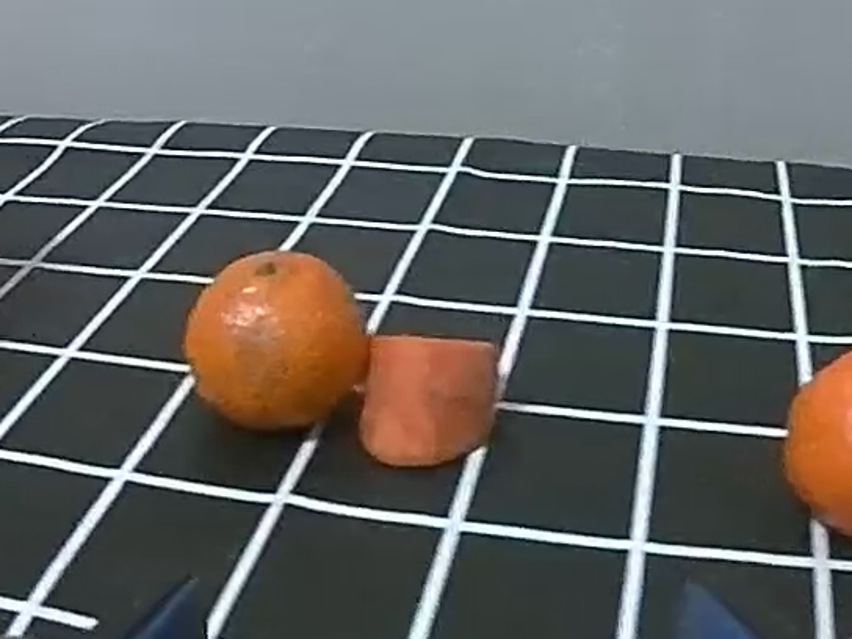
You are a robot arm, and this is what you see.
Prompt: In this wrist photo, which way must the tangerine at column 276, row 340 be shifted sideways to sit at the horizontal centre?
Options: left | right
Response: right

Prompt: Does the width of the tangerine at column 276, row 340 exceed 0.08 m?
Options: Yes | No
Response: No

